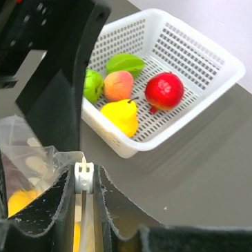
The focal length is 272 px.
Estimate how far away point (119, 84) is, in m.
0.532
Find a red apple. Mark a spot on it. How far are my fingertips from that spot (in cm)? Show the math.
Where the fingertips would meet: pixel (84, 170), depth ≈ 14.9 cm
Red apple: pixel (163, 89), depth ≈ 52.9 cm
Ahead = object depth − fingertip depth = 52.9 − 14.9 = 38.0 cm
Right of the fingertips ≈ 14.5 cm
Down from the fingertips ≈ -10.8 cm
Distance = √(ahead² + right² + down²) = √(38.0² + 14.5² + (-10.8)²) = 42.1 cm
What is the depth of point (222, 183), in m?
0.505
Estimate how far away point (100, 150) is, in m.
0.513
